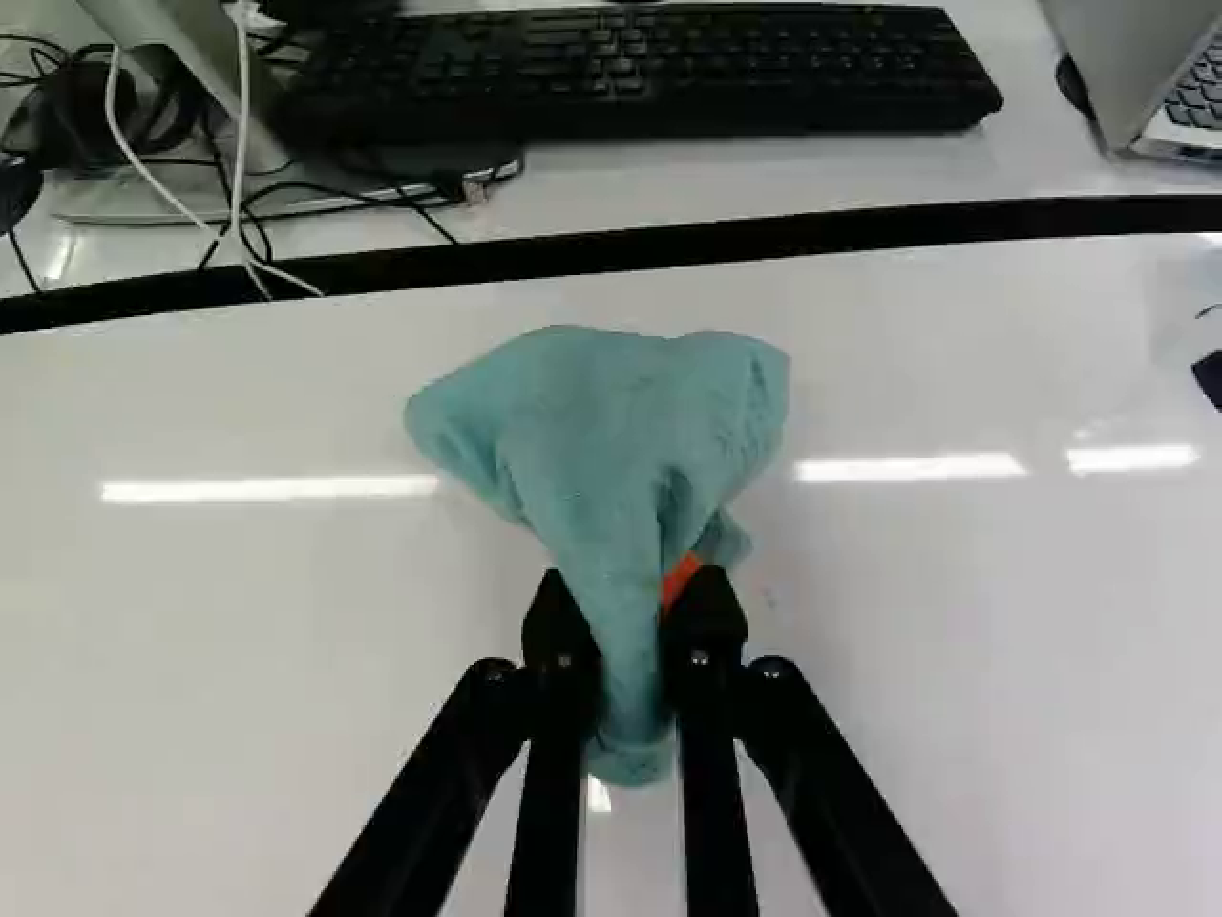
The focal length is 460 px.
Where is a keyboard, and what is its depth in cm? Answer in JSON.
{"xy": [631, 73], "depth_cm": 27.0}
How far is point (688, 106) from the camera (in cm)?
26.6
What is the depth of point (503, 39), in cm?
29.2
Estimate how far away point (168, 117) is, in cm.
24.8
